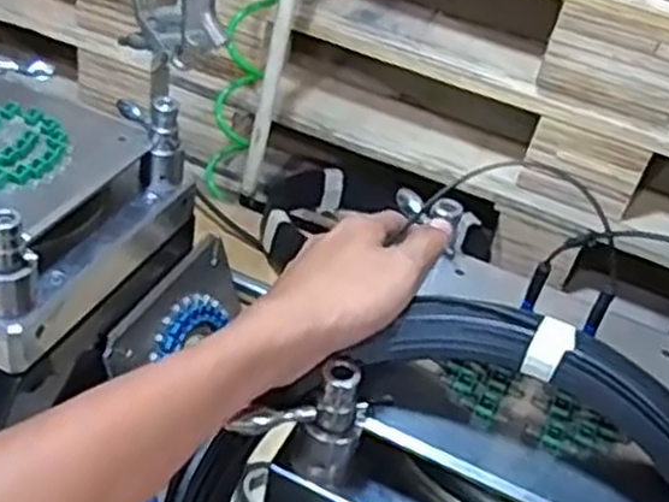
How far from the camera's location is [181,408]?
0.35m

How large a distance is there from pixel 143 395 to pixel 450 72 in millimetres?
726

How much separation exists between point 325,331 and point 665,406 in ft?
0.53

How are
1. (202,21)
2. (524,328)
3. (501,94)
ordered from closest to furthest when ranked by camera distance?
(524,328) → (202,21) → (501,94)

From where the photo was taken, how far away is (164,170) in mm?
651

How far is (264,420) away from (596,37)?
2.009ft

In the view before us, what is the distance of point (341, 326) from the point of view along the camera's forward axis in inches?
16.60

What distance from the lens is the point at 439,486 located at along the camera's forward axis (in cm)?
46.9

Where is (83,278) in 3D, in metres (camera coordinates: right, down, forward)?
(-0.168, 0.018, 0.569)

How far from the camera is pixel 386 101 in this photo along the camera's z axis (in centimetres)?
115.6

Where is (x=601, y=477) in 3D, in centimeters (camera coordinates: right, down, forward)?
(13.3, 11.4, 45.6)

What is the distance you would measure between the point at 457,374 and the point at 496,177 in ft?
1.80

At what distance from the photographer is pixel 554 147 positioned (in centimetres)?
97.6

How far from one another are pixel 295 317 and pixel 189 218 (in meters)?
0.31

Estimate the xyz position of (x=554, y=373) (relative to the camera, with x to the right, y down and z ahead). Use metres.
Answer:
(0.105, 0.059, 0.431)

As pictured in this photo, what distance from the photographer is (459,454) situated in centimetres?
45.7

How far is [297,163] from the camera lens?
1193 millimetres

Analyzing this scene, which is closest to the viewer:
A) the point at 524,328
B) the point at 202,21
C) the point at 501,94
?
the point at 524,328

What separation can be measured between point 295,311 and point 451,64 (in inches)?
25.23

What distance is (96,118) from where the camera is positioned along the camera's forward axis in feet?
2.12

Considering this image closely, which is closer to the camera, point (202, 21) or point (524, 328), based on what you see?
point (524, 328)
